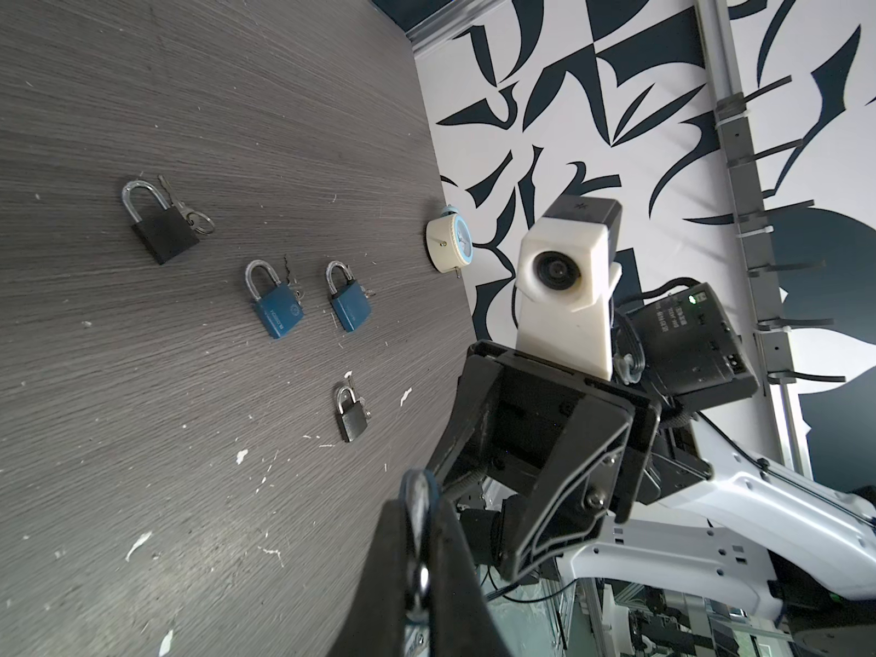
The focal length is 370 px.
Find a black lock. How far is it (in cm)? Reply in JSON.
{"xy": [165, 231], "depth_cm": 25.4}
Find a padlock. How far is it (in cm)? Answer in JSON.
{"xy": [278, 309], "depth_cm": 31.9}
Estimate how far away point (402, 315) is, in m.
0.51
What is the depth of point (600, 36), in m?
0.61
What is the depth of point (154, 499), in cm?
23.1
